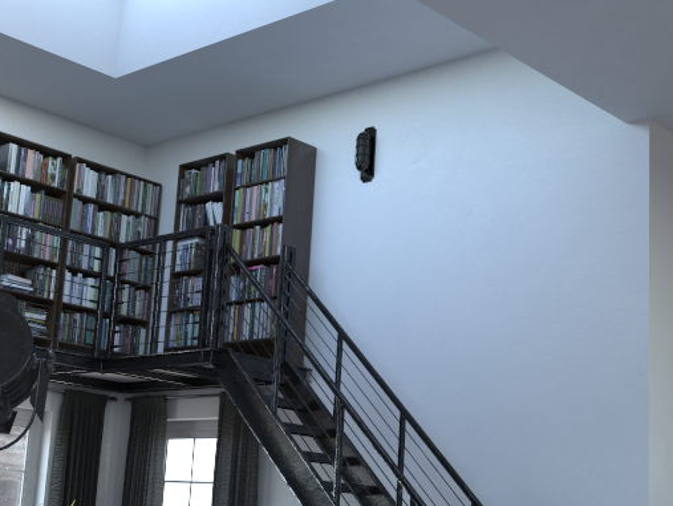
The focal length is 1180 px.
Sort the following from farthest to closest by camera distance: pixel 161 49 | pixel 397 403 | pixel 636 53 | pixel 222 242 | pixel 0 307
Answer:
pixel 161 49
pixel 222 242
pixel 397 403
pixel 636 53
pixel 0 307

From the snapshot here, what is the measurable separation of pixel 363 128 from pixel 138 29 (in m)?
1.75

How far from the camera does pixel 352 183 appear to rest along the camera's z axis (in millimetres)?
8251

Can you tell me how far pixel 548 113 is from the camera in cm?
726

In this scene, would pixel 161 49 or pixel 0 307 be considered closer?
pixel 0 307

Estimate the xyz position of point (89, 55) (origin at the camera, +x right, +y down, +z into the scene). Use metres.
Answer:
(-1.75, -1.40, 8.33)

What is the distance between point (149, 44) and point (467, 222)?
2.62 metres

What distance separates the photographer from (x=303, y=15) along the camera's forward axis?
7.30m

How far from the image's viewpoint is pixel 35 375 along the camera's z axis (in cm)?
378

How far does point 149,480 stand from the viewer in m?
8.85

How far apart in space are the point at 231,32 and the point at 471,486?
327 cm

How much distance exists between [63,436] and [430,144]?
3594mm

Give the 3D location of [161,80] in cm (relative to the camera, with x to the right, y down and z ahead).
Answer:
(-126, -124, 847)

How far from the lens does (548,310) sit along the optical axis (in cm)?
695

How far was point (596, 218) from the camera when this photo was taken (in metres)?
6.87

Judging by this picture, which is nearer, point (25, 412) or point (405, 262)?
point (405, 262)

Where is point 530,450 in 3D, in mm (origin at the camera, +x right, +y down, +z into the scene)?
(1125, 1149, 6825)

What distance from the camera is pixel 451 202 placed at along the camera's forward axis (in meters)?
7.62

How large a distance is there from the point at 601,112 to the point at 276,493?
3366 mm

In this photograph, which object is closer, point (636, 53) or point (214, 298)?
point (636, 53)

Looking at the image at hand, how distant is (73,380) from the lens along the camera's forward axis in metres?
9.07

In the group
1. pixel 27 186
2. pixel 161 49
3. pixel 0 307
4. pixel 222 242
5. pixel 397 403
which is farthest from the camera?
pixel 27 186

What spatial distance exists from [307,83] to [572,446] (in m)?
3.27
